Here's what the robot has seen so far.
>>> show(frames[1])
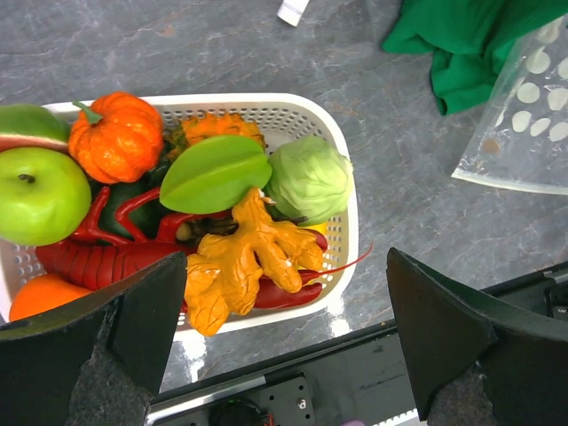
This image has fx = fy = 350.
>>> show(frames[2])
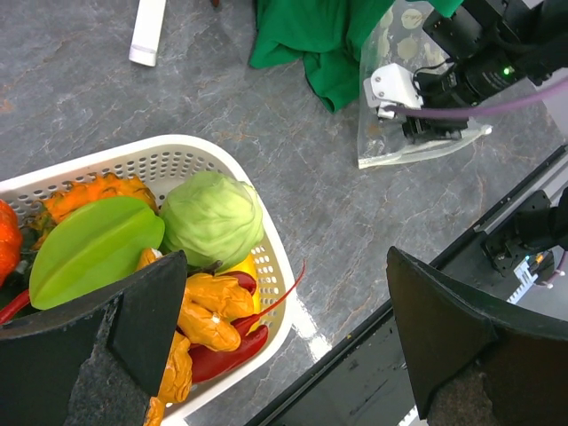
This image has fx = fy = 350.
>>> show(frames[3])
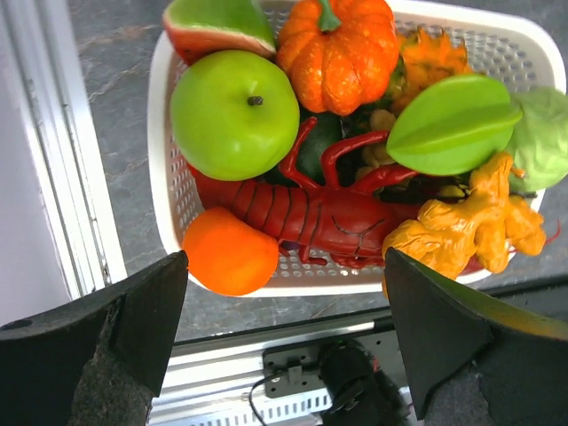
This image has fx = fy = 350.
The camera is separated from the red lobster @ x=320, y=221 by 25.9 cm.
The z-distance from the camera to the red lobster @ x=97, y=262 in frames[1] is 30.9 cm.
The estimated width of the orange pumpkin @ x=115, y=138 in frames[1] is 7.5 cm.
